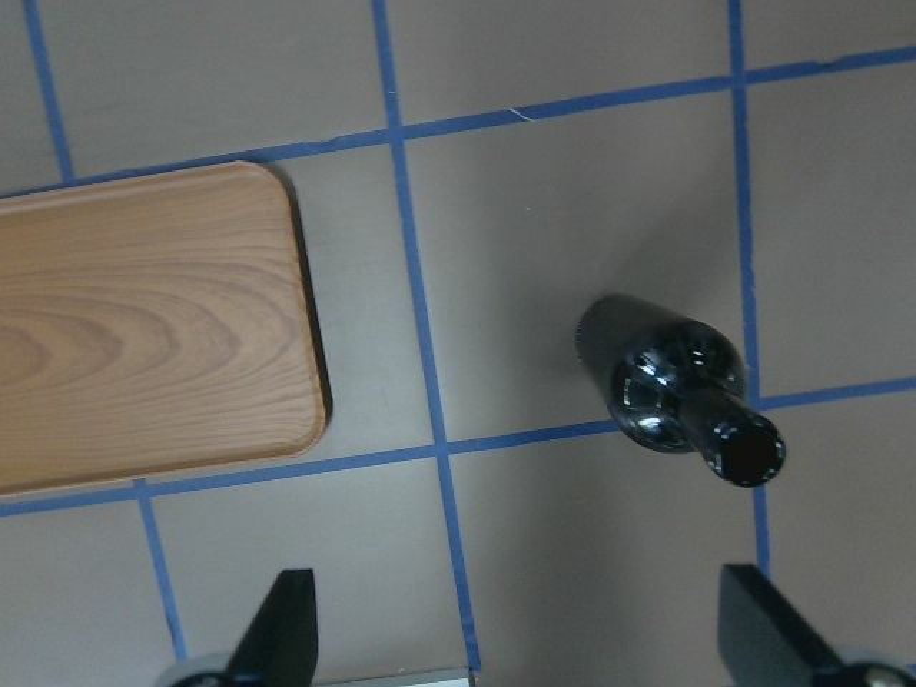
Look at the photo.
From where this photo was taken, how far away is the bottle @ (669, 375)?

33.3 cm

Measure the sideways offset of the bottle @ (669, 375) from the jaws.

Right by 9.0 cm

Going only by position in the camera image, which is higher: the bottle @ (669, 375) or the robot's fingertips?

The bottle @ (669, 375)

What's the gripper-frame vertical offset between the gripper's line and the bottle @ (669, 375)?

Up by 2.3 cm

